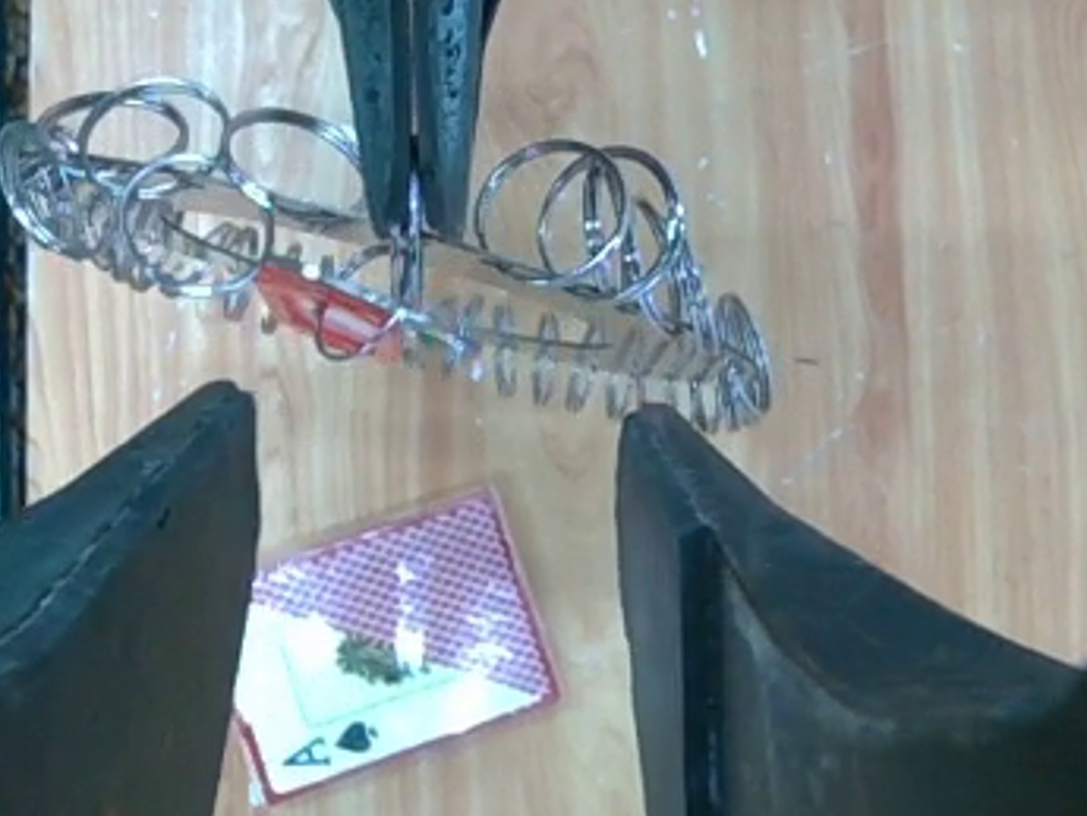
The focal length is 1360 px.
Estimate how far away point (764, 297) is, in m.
0.42
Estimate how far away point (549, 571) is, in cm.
41.4
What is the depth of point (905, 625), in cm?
8.2
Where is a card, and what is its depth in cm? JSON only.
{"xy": [395, 647], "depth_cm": 39.0}
